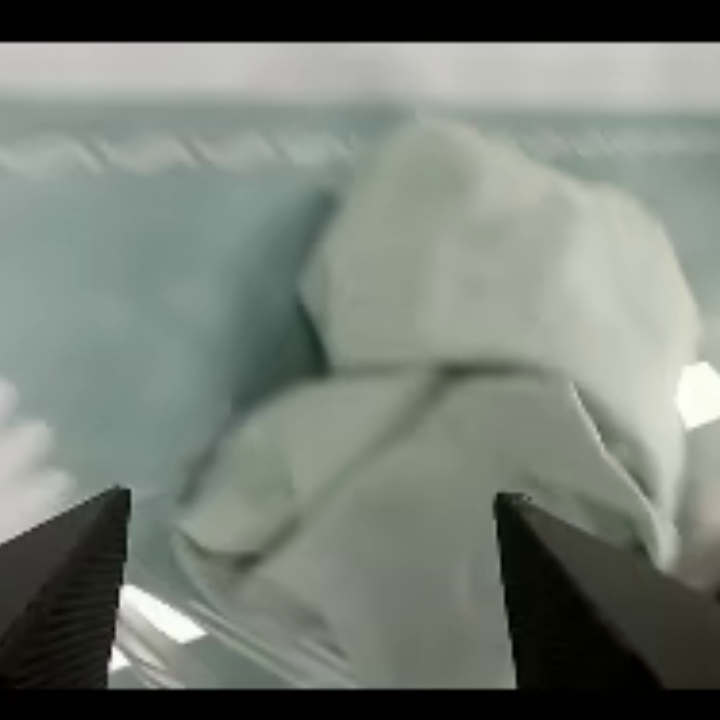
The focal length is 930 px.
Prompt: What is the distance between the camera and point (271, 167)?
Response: Depth: 32.7cm.

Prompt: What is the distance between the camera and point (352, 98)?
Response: Depth: 34.8cm.

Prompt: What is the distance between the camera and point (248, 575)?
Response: Depth: 34.1cm.

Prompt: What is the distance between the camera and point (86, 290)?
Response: Depth: 28.2cm.

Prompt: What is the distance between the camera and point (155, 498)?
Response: Depth: 30.9cm.

